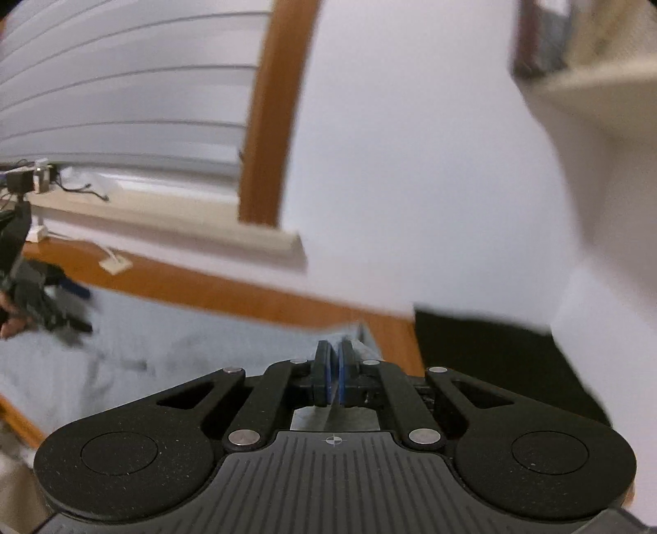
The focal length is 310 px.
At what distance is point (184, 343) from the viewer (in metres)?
0.365

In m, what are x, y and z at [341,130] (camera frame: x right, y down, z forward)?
(0.007, -0.228, 0.440)

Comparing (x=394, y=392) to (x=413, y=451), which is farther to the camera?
(x=394, y=392)

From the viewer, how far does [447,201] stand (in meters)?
0.464

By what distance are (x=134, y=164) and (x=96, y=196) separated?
4.67 inches

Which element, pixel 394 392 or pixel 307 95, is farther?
pixel 307 95

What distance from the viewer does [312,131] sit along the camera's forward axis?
44.6 cm

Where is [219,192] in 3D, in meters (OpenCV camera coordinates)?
(-0.246, -0.176, 0.594)

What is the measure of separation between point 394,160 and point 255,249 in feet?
0.935

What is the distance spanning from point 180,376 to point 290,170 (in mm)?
349

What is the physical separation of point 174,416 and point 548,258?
60.0 centimetres

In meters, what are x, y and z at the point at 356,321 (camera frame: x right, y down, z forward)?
(0.033, 0.074, 0.507)

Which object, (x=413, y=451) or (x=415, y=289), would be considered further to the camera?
(x=415, y=289)

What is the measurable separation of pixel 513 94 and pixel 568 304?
0.420m

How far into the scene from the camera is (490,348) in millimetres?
460

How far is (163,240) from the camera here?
0.549 m

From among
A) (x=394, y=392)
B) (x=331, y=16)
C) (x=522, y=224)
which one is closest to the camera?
(x=394, y=392)

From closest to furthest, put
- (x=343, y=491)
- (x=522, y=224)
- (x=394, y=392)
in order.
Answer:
1. (x=343, y=491)
2. (x=394, y=392)
3. (x=522, y=224)

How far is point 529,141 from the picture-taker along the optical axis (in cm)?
39.7

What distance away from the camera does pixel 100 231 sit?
0.558m

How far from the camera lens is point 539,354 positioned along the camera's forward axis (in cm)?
46.2

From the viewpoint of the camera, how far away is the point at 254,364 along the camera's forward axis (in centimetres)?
37.0

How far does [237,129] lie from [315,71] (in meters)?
0.200
